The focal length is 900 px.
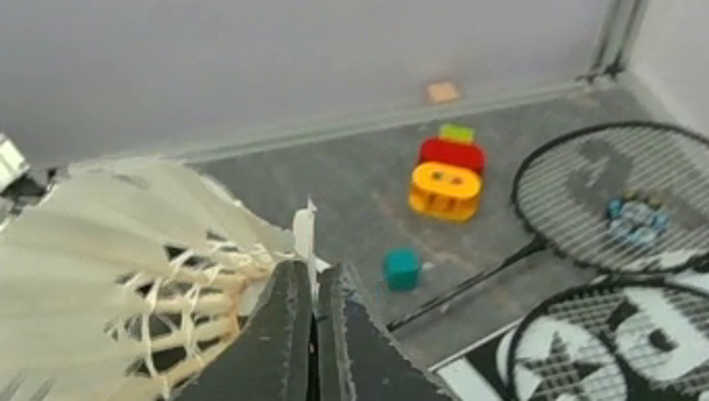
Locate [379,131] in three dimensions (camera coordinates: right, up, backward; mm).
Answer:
(25, 72, -924)

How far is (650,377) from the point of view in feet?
2.361

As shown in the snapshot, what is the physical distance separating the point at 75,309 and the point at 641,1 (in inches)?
37.66

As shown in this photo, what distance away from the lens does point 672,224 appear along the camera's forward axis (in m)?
0.833

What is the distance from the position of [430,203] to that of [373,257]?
0.081m

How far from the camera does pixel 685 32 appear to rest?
0.951 meters

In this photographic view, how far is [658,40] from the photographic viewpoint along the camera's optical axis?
3.255 feet

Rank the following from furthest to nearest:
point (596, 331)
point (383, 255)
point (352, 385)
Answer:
1. point (383, 255)
2. point (596, 331)
3. point (352, 385)

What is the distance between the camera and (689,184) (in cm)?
88.0

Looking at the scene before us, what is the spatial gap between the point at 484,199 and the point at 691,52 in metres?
0.291

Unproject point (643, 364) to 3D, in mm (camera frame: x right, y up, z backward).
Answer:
(232, -132, -727)

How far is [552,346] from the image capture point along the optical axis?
733mm

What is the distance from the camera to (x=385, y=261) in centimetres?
77.9

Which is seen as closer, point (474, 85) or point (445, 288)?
point (445, 288)

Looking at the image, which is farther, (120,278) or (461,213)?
(461,213)

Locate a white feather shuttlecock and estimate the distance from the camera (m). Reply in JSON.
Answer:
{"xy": [104, 300], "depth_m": 0.151}

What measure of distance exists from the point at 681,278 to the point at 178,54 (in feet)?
1.685

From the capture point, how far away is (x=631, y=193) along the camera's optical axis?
0.863 m
